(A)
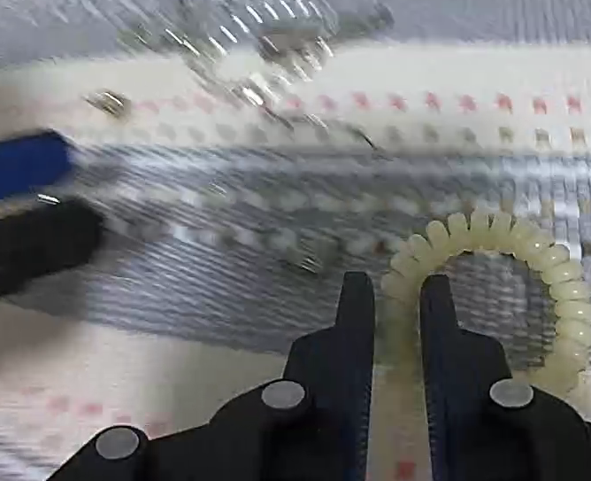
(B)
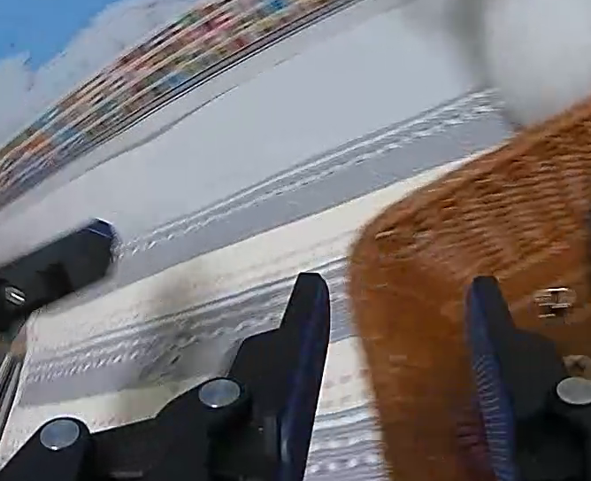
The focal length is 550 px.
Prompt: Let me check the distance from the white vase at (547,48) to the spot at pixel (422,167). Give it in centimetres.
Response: About 15.1 centimetres

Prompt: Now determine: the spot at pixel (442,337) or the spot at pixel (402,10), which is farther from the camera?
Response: The spot at pixel (402,10)

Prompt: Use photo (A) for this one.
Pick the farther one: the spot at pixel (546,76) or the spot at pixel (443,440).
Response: The spot at pixel (546,76)

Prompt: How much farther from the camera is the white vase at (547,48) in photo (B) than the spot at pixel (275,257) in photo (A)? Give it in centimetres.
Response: 8.9 centimetres

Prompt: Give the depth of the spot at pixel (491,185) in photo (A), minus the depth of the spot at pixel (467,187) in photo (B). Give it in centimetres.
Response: -11.2 centimetres

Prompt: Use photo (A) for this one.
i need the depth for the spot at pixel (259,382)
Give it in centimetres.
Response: About 16.2 centimetres

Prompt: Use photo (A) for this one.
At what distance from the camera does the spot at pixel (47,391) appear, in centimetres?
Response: About 17.9 centimetres

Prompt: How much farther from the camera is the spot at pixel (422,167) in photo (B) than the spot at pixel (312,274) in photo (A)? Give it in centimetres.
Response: 23.1 centimetres

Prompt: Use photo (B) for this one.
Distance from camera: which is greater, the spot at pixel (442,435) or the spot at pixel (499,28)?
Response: The spot at pixel (499,28)

